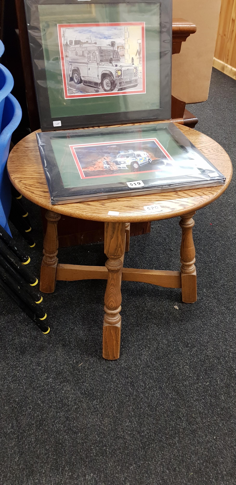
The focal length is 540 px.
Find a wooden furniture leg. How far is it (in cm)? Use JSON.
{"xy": [113, 289], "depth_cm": 154.0}
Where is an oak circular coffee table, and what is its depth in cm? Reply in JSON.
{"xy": [118, 229], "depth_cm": 140.7}
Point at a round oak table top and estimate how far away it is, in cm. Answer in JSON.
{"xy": [124, 205], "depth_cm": 131.9}
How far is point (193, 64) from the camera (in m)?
2.254
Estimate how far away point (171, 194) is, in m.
1.359
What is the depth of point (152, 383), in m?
1.606
